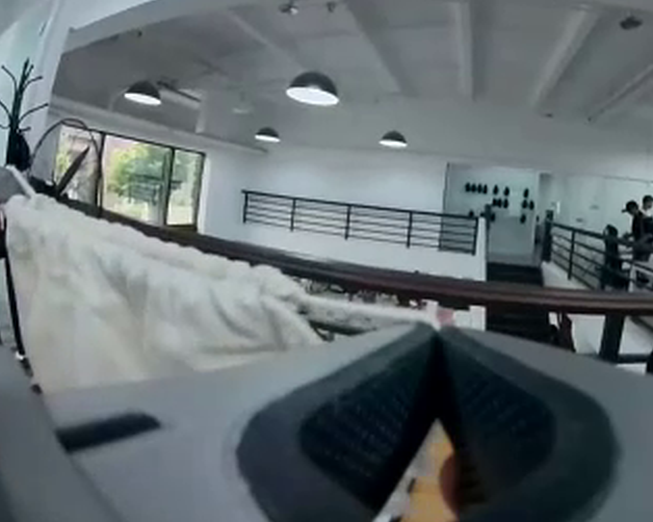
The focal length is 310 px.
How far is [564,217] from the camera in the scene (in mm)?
5020

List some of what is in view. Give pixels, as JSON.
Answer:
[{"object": "bag", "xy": [138, 290]}]

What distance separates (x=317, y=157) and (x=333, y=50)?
282.2 cm

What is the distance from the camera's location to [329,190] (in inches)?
275.01

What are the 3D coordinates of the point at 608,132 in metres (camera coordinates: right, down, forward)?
(5.387, -2.317, 4.066)

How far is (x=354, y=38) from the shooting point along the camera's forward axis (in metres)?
3.759

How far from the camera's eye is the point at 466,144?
5.440m

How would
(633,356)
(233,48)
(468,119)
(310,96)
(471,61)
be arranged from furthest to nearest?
1. (468,119)
2. (233,48)
3. (471,61)
4. (310,96)
5. (633,356)

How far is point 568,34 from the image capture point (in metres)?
2.349

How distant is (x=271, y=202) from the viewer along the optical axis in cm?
766.7

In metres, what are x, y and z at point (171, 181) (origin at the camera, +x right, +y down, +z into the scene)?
(-3.644, -1.630, 7.329)

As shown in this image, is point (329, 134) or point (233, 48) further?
point (329, 134)

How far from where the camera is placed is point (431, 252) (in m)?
6.334

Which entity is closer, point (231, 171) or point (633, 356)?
point (633, 356)

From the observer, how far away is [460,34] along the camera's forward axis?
3.170m

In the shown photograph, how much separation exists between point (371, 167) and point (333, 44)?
286.5cm

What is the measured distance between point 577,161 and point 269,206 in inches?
272.94

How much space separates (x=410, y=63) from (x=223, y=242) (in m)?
4.602
